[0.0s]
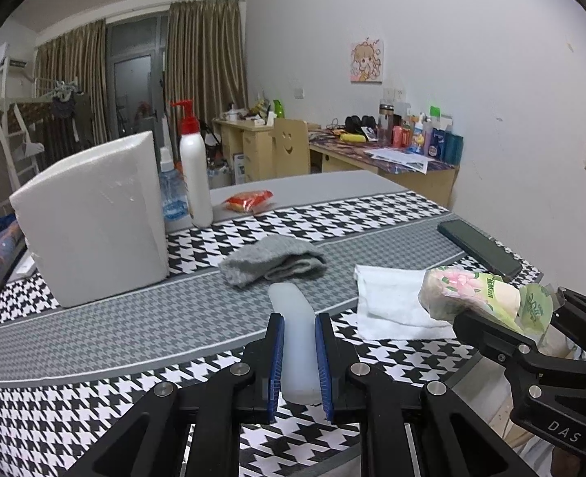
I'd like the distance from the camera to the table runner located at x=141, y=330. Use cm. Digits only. 20.7
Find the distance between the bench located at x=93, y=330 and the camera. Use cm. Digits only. 19.6
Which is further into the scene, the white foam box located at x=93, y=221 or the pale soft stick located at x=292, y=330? white foam box
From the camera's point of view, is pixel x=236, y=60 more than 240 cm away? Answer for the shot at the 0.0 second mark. Yes
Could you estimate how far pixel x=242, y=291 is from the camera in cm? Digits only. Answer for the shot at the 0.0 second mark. 26.2
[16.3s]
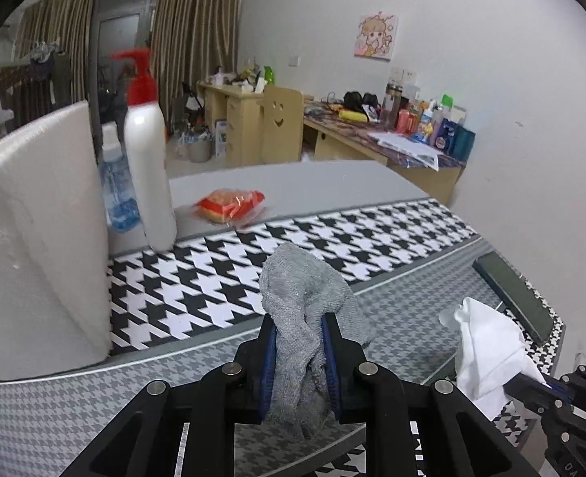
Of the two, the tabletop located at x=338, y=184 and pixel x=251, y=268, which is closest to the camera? pixel x=251, y=268
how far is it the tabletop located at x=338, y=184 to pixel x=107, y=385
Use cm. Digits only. 41.5
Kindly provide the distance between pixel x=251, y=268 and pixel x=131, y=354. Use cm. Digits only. 13.8
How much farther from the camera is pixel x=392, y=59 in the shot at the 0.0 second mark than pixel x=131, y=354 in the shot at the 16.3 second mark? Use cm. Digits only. 96.0
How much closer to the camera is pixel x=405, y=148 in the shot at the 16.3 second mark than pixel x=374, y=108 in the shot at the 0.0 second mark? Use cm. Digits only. 64.5
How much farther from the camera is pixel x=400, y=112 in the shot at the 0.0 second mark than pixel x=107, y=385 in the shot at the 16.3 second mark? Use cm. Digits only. 101.0
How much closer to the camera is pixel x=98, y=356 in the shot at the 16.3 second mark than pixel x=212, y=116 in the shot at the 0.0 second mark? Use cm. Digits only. 316.6
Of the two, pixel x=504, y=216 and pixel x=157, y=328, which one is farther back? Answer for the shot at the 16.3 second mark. pixel x=504, y=216
